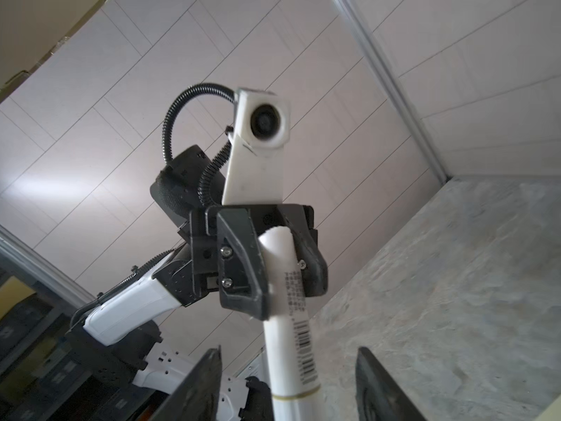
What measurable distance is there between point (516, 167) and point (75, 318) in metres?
0.939

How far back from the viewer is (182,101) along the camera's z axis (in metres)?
0.192

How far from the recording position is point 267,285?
0.117 metres

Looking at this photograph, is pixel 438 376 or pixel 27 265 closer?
pixel 438 376

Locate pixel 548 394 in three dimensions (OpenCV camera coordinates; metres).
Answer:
(0.341, 0.218, 0.282)

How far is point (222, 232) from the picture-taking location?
156mm

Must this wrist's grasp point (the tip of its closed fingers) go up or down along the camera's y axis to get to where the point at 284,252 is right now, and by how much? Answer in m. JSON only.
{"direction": "up", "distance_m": 0.035}

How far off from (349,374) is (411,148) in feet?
2.106

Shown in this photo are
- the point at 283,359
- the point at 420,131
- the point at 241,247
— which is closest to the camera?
the point at 283,359

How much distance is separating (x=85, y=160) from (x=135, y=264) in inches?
11.32

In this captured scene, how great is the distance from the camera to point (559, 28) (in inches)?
15.21

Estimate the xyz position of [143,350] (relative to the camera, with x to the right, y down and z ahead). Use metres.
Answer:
(-0.228, 0.219, 0.381)

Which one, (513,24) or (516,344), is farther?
(513,24)

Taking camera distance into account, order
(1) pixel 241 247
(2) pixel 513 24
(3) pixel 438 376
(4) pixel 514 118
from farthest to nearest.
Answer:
1. (4) pixel 514 118
2. (2) pixel 513 24
3. (3) pixel 438 376
4. (1) pixel 241 247

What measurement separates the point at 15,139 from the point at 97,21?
341 mm

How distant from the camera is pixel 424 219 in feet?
2.233

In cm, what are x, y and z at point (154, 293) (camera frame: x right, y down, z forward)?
(-15.5, 9.6, 28.5)

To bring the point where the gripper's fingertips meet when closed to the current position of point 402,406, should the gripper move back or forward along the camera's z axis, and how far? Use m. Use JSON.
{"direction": "back", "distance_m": 0.031}

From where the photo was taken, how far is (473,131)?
611 mm

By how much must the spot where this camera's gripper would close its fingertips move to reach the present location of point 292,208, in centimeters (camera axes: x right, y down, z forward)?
(1.0, -5.7, 9.3)

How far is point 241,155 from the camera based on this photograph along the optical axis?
175 millimetres

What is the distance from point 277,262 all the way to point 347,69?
2.411 ft

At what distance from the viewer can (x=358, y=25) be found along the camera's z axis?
2.198 feet

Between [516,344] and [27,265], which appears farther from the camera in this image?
[27,265]

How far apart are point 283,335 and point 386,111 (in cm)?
77.9

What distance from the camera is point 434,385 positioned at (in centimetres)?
36.9

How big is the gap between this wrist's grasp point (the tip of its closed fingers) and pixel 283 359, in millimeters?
20
